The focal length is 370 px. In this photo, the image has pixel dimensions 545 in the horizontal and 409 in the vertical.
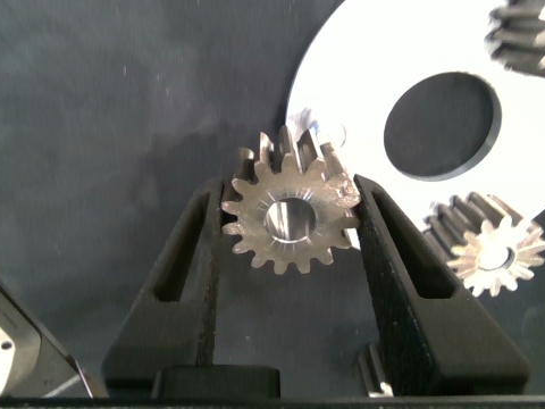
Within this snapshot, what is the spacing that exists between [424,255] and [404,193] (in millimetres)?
96

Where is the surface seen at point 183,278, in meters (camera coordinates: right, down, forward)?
(-0.021, 0.018, 0.086)

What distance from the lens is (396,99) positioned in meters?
0.161

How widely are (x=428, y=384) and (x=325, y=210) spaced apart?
52 millimetres

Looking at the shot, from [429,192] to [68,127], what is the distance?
0.175 meters

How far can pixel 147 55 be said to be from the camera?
0.156m

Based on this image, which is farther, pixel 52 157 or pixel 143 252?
pixel 143 252

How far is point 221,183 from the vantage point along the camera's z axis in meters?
0.114

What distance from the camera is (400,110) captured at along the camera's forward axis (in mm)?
167

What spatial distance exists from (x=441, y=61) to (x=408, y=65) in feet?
0.043

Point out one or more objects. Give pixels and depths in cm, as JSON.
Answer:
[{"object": "white round plate", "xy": [361, 102], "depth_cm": 16.2}, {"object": "larger gear", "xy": [288, 222], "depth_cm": 11.3}]

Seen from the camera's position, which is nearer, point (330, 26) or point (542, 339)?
point (330, 26)

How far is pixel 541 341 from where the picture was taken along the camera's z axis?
0.765 feet

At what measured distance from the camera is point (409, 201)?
0.182 meters

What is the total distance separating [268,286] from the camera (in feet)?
0.697

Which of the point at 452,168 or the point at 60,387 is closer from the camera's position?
the point at 452,168

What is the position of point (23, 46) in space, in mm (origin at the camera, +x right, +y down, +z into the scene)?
(-109, -69, 154)

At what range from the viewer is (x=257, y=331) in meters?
0.228
